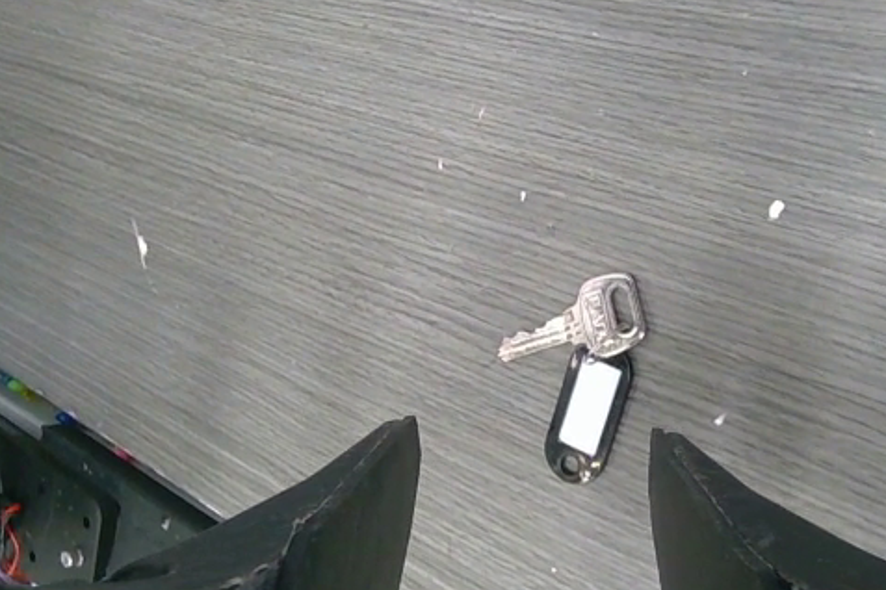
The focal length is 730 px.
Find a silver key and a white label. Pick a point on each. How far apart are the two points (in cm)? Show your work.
Silver key: at (587, 325), depth ≈ 22.6 cm
White label: at (597, 384), depth ≈ 22.7 cm
Offset across the image ≈ 1.9 cm
Depth offset = 22.7 − 22.6 = 0.1 cm
Straight-line distance = √(offset across the image² + depth offset²) = √(1.9² + 0.1²) = 1.9 cm
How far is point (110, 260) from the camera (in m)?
0.337
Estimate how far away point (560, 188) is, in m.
0.229
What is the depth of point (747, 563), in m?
0.081
